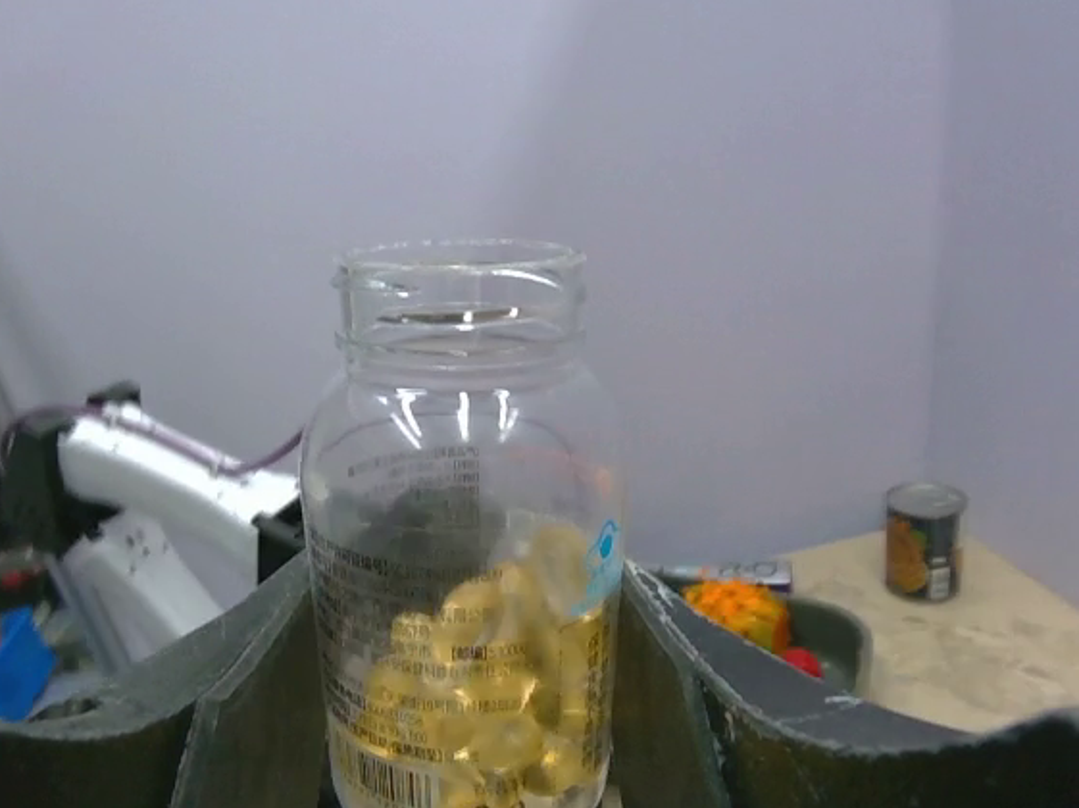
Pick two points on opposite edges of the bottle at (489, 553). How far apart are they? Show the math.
Physical span: about 4.6 cm
Endpoints: (313, 572), (619, 540)
Span in pixels = sqrt((619 - 313)^2 + (572 - 540)^2) = 308 px
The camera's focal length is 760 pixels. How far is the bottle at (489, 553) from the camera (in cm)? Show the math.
Depth = focal length * physical span / span in pixels = 760 * 4.6 / 308 = 11.4 cm
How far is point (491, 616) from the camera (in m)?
0.104
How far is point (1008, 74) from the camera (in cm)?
68.4
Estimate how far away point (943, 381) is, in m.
0.876
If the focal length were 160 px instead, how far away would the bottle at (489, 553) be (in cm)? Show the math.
Depth = focal length * physical span / span in pixels = 160 * 4.6 / 308 = 2.4 cm
